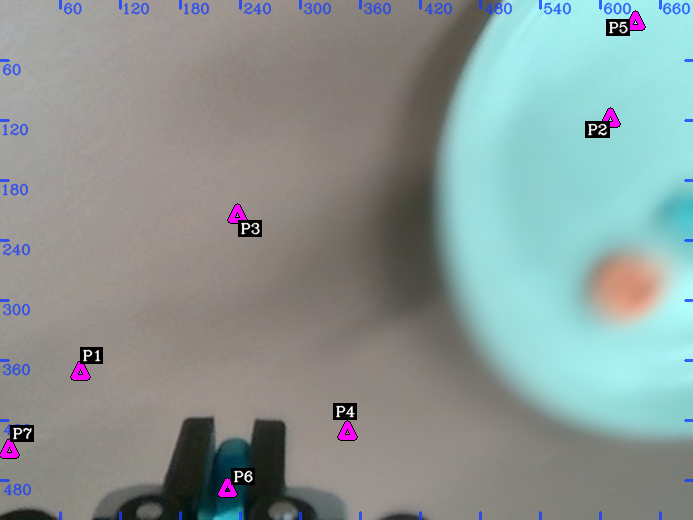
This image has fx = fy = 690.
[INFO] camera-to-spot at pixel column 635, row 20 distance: 239mm.
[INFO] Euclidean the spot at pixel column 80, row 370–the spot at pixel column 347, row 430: 106mm.
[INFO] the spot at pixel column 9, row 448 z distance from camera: 255mm.
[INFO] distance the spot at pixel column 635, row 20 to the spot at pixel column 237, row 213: 153mm.
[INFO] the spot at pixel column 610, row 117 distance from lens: 250mm.
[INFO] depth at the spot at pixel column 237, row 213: 242mm.
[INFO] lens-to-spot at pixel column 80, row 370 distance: 250mm.
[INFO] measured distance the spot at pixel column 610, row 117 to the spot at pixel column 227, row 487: 185mm.
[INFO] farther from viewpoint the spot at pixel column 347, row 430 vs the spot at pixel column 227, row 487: The spot at pixel column 347, row 430.
